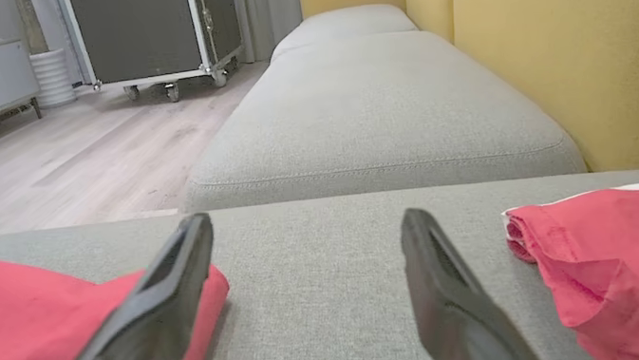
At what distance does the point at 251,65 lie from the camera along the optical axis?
3.474 metres

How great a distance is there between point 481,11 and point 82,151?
1742 millimetres

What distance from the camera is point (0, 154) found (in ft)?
7.356

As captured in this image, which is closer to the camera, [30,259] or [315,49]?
[30,259]

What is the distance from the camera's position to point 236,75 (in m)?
3.188

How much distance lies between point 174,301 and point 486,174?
0.570m

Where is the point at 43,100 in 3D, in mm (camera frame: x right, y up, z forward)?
(-1873, 541, 3084)

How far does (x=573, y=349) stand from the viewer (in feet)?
0.787

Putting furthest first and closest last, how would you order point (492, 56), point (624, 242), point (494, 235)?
point (492, 56), point (494, 235), point (624, 242)

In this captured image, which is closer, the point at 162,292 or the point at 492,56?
the point at 162,292

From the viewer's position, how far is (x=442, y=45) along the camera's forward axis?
1243mm

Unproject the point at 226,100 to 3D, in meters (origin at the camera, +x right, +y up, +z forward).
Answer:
(-0.520, 0.444, 2.589)

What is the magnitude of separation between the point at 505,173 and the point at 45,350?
53.5 cm

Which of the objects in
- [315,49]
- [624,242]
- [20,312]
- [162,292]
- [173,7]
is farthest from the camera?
[173,7]

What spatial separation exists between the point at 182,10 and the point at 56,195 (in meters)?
1.333

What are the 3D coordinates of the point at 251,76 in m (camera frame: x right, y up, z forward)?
(-0.460, 0.690, 3.115)

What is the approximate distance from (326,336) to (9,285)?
20.3 centimetres

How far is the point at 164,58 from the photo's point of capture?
261.6cm

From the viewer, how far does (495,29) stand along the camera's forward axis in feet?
3.472

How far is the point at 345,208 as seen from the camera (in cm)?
42.8

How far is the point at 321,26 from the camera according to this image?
2.075 meters

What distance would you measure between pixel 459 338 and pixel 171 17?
2740 mm

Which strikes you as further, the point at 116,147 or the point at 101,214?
the point at 116,147
